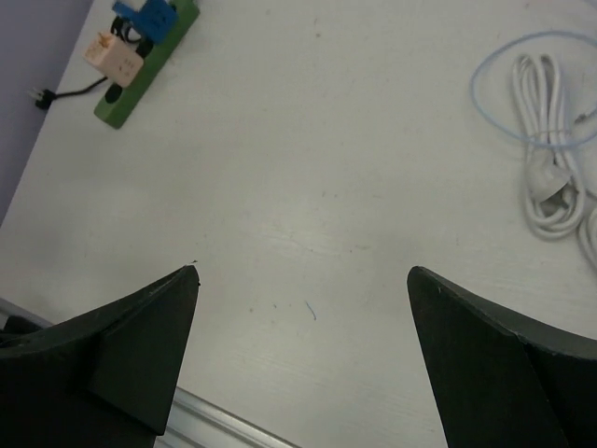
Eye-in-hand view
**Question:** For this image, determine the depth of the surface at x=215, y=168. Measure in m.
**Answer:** 0.51 meters

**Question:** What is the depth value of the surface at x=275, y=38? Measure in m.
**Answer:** 0.52 meters

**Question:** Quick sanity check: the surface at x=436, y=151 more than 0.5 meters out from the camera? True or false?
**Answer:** false

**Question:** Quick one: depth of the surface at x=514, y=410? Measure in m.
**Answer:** 0.07 meters

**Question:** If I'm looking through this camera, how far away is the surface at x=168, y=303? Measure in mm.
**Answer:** 118 millimeters

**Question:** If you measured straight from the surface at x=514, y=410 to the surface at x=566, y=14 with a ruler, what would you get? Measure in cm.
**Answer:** 45 centimeters

